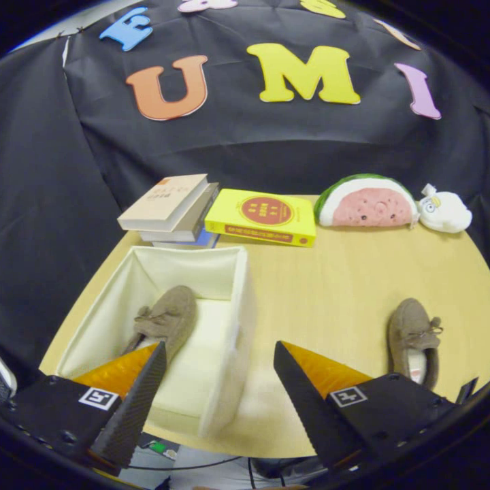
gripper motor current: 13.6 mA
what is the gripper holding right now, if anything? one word nothing
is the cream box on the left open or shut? open at the top
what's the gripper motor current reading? 13.6 mA
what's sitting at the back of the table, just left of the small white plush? watermelon slice plush
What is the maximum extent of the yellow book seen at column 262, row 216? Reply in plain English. Somewhere around 26.4 centimeters.
